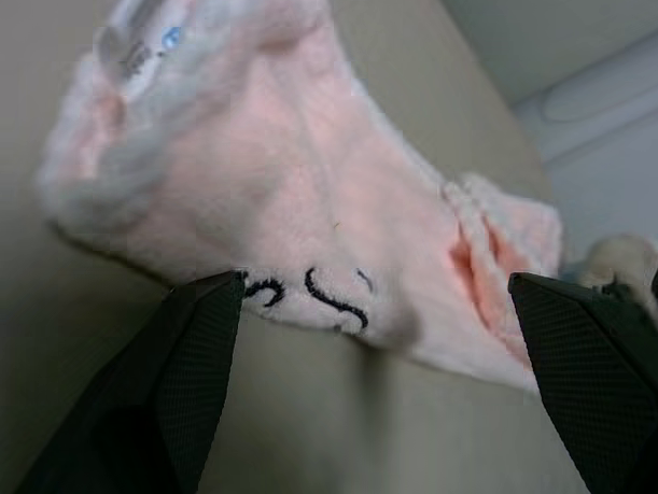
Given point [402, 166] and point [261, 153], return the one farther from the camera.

point [402, 166]

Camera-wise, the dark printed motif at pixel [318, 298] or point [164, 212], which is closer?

point [164, 212]

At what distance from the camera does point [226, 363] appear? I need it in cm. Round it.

9 cm

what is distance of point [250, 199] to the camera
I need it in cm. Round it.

10 cm

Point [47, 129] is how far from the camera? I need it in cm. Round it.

9 cm

